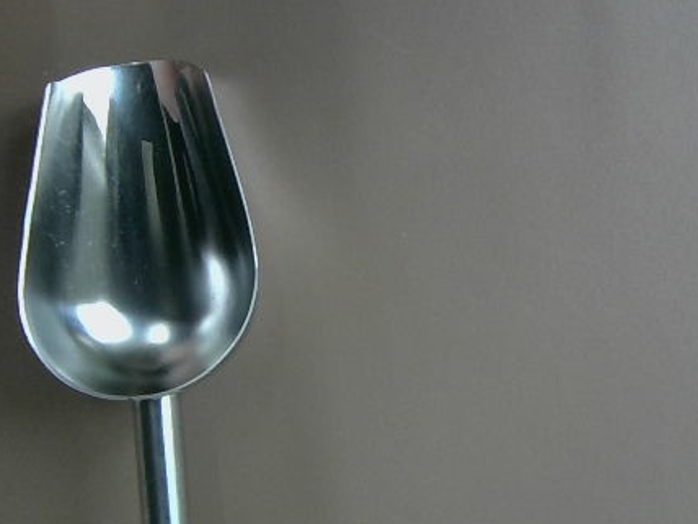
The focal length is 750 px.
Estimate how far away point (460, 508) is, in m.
0.359
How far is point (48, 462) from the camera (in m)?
0.350
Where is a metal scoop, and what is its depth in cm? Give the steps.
Pixel: (139, 258)
Edges: (24, 332), (227, 353)
Size in the image = √((227 − 24)² + (353 − 332)²) = 204 px
Actual size ≈ 8.1 cm
Distance from the camera = focal length × actual size ÷ size in the image = 750 × 8.1 ÷ 204 = 29.8 cm
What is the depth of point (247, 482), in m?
0.354
